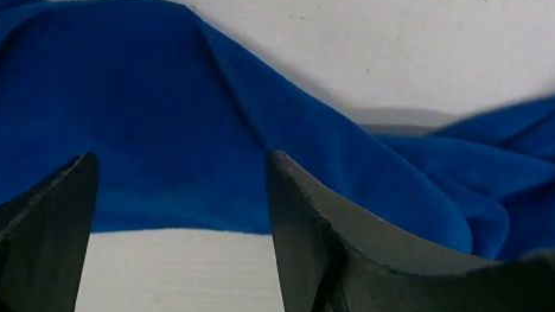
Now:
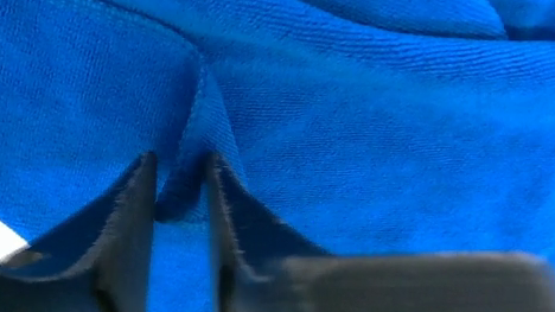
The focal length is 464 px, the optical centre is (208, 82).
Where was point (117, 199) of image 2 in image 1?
on the gripper
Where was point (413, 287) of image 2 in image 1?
on the gripper
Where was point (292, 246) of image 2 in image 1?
on the gripper
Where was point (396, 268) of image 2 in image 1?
on the gripper
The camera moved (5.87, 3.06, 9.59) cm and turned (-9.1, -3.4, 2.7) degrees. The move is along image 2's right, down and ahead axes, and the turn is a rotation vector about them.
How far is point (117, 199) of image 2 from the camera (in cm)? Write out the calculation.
In image 1: it moves with the camera, so can't triangulate
Estimated depth ≈ 10.2 cm
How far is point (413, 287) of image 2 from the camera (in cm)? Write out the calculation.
In image 1: it moves with the camera, so can't triangulate
Estimated depth ≈ 3.2 cm
